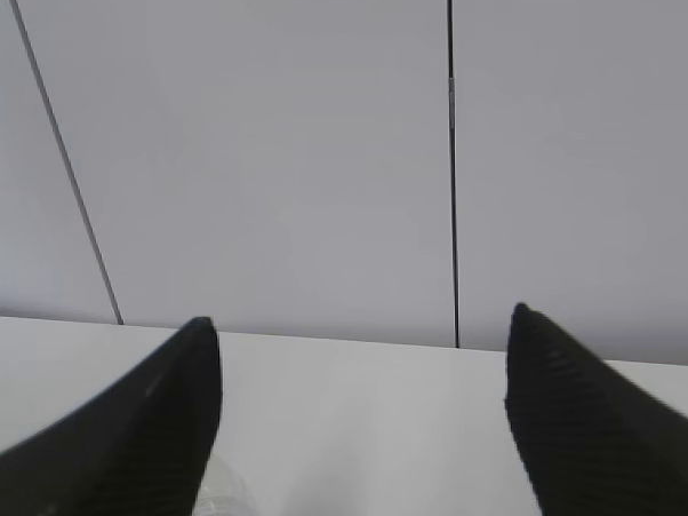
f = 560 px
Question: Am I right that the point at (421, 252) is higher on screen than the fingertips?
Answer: Yes.

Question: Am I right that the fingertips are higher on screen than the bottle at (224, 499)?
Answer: Yes.

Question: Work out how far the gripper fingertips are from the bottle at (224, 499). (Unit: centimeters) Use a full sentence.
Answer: Measured at the fingertips, my distance to the bottle at (224, 499) is 18.2 cm.

